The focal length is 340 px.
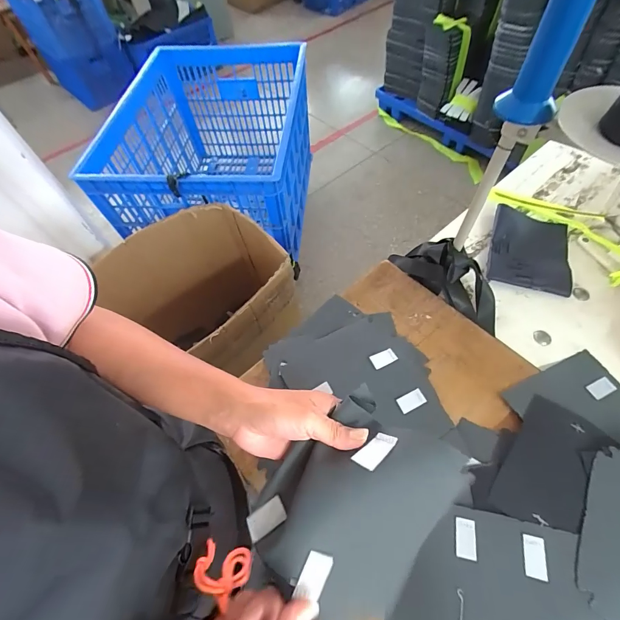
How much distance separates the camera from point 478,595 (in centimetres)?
34.1

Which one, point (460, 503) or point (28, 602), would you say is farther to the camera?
point (460, 503)

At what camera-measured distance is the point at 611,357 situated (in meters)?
0.492

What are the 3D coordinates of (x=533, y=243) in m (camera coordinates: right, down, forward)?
(0.399, -0.119, 0.602)

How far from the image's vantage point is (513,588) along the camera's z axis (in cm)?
34.1

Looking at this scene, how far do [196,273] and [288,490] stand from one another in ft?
3.095

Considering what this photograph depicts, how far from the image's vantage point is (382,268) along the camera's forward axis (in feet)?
1.993

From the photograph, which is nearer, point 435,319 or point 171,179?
point 435,319

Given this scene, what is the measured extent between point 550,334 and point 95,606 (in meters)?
0.599

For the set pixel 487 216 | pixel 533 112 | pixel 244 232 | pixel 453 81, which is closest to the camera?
pixel 533 112

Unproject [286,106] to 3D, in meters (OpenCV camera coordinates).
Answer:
(-0.134, -1.198, 2.022)

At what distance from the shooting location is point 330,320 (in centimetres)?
55.1

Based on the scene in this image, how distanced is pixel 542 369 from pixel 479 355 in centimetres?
9.1

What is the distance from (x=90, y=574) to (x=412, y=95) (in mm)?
2674

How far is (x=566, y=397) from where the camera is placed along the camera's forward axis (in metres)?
0.462

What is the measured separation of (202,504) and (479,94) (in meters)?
1.940

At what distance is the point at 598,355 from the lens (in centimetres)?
49.8

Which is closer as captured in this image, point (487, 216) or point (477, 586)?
point (477, 586)

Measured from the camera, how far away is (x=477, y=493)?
394mm

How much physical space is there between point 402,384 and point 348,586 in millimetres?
250

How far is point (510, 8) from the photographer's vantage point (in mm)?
1318

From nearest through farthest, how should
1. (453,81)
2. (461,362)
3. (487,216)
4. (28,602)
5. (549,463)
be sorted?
(28,602), (549,463), (461,362), (487,216), (453,81)

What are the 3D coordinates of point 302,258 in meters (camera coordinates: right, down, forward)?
(-0.035, -0.260, 1.747)
